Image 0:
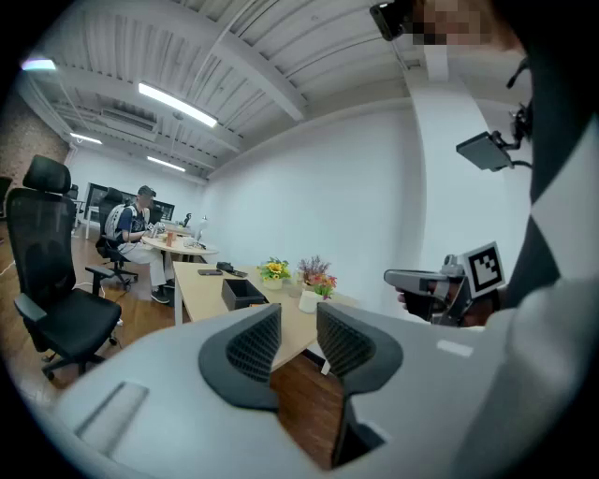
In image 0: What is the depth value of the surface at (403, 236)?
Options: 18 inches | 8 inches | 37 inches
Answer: 37 inches
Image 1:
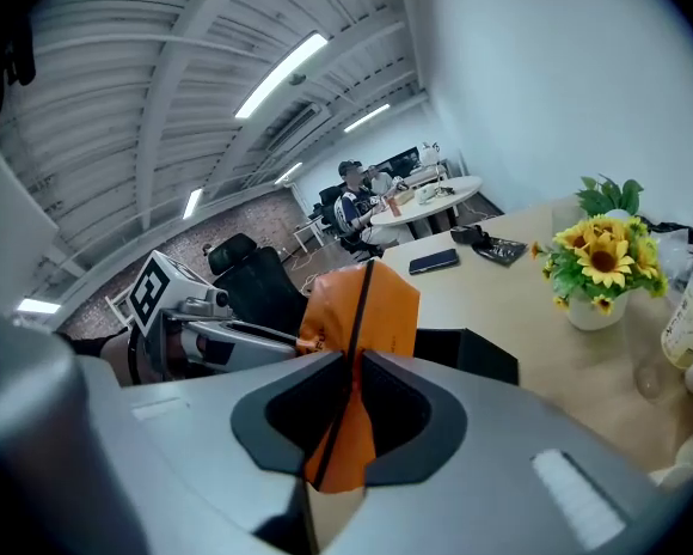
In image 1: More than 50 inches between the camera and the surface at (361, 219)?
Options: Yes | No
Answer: Yes
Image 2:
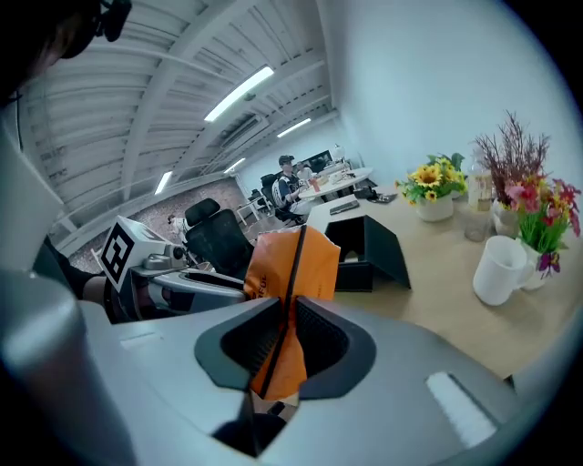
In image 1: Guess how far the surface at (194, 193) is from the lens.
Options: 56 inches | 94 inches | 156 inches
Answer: 94 inches
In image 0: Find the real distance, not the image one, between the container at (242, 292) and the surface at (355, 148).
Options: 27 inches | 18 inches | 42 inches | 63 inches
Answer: 63 inches
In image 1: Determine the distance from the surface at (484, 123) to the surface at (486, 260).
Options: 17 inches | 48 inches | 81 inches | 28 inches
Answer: 81 inches
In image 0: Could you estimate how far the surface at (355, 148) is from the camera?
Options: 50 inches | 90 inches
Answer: 50 inches
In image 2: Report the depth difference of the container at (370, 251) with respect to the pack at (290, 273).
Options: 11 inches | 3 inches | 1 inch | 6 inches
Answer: 6 inches
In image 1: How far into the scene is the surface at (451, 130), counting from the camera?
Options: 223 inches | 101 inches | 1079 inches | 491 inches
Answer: 101 inches
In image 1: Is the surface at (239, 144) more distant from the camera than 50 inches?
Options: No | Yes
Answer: Yes
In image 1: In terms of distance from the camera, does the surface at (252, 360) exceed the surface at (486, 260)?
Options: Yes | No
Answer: No
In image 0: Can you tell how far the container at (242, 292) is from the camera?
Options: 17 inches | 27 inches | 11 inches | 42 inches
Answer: 27 inches
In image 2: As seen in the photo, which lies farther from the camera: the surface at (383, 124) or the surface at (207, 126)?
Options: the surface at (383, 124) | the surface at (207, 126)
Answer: the surface at (207, 126)
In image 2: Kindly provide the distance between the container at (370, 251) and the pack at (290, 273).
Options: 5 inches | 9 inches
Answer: 9 inches
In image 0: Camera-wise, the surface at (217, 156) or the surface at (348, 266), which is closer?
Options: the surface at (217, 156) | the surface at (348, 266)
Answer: the surface at (348, 266)
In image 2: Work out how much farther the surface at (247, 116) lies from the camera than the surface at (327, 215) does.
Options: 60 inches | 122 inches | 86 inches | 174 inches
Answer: 86 inches
